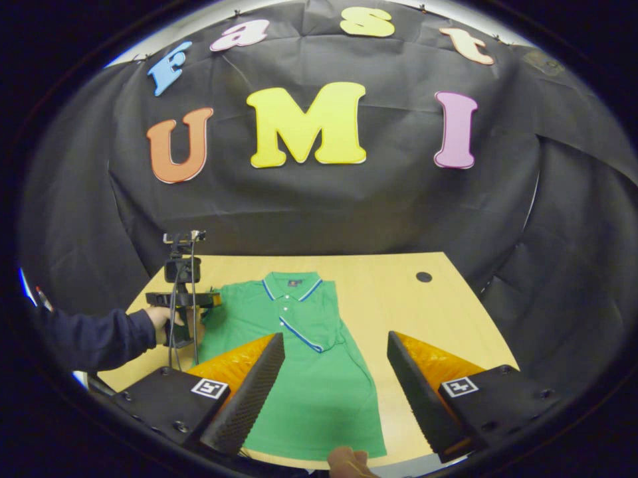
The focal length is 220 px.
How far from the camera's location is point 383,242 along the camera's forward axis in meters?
0.738

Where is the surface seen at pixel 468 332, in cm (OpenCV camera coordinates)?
(37.0, 26.3, 38.8)

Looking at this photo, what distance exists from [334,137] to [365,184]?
0.631 feet

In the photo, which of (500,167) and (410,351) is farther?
(500,167)

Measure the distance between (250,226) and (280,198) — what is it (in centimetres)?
16.5

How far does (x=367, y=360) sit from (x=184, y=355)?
43.2 centimetres

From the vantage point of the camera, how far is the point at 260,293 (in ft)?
1.953

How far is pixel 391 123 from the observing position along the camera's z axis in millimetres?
524

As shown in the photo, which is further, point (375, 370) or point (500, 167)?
point (500, 167)

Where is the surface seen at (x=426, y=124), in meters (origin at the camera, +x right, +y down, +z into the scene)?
(0.320, -0.405, 0.508)

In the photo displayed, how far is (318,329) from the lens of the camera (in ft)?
1.512

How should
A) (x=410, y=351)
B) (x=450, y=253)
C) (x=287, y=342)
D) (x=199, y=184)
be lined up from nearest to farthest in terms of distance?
(x=410, y=351) → (x=287, y=342) → (x=199, y=184) → (x=450, y=253)

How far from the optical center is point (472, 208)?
62.7 centimetres

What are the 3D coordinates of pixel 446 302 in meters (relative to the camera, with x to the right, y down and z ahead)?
(0.356, 0.202, 0.502)

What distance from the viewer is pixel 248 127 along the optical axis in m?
0.553

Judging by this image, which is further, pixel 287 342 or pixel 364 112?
pixel 364 112

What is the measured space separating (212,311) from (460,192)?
2.927 ft

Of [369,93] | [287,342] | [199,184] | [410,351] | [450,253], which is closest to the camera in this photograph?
[410,351]

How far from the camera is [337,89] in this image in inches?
19.05

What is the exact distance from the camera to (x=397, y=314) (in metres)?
0.491

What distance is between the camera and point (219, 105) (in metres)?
0.507

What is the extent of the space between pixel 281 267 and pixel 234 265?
182 mm

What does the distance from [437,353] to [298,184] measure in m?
0.626
